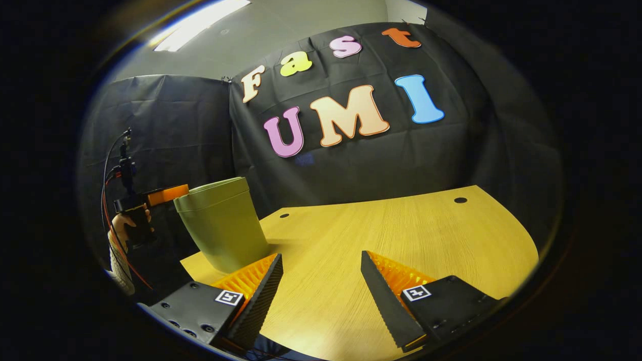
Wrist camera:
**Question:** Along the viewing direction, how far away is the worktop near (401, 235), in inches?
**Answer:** The worktop near (401, 235) sits about 14.7 inches away.

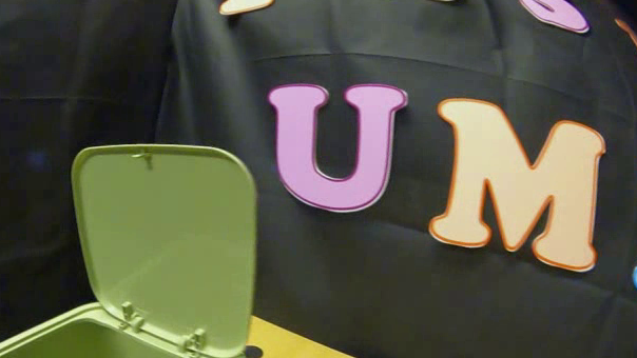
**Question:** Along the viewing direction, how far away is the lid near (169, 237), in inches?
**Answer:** The lid near (169, 237) sits about 9.5 inches away.

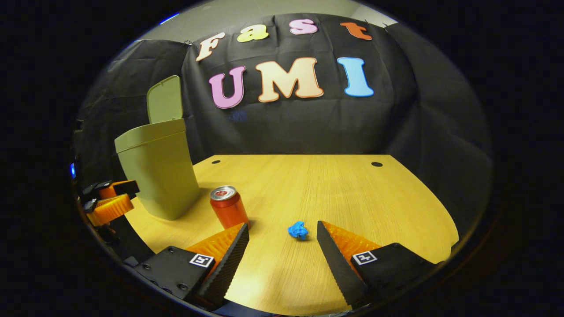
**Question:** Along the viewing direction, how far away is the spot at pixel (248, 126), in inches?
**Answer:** The spot at pixel (248, 126) sits about 31.0 inches away.

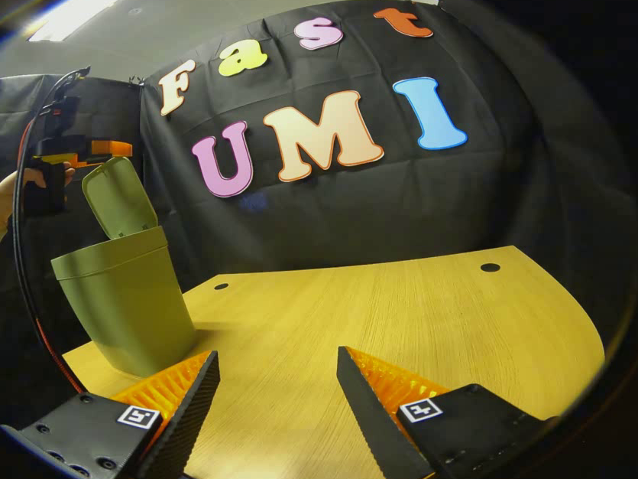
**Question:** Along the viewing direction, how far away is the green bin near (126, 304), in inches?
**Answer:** The green bin near (126, 304) sits about 10.8 inches away.

